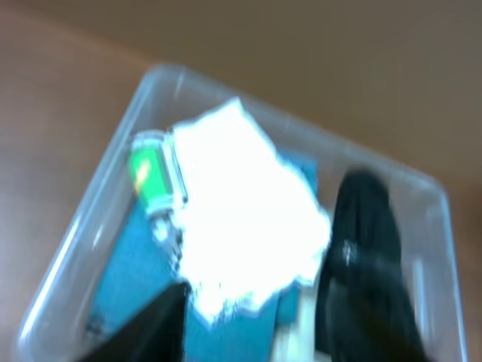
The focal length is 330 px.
1. Give me the fingertip distance to the black garment at (x=363, y=267). A rough figure will do. Say it as you would aloud.
Two hundred sixty-seven millimetres.
